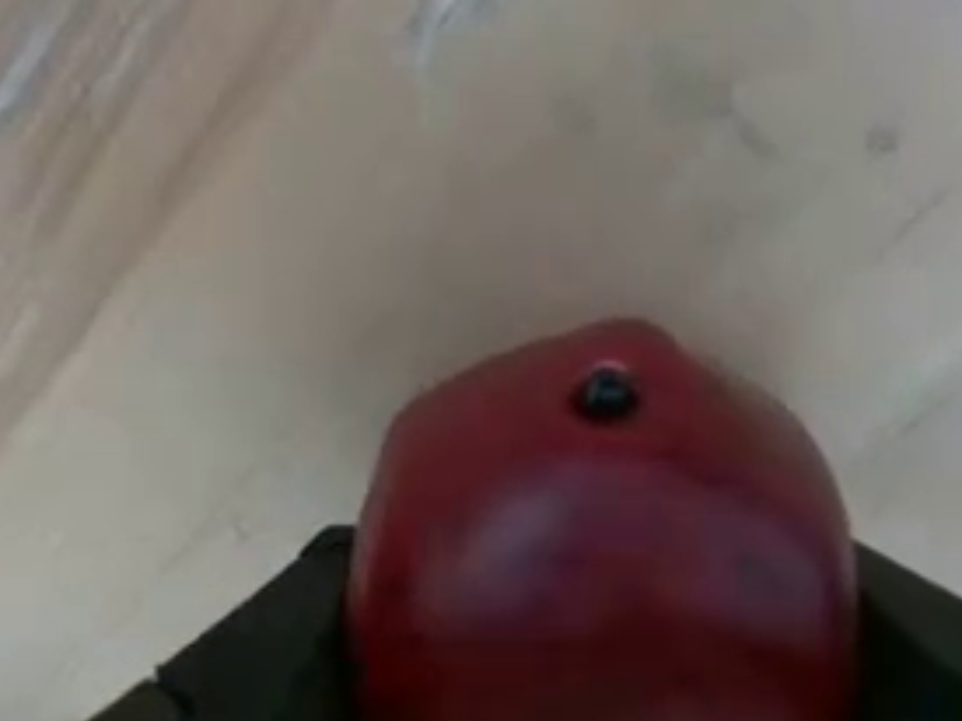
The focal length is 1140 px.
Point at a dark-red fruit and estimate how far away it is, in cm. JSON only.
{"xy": [603, 652], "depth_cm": 8.3}
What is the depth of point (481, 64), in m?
0.10
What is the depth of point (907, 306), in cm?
10.8
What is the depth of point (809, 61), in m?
0.10
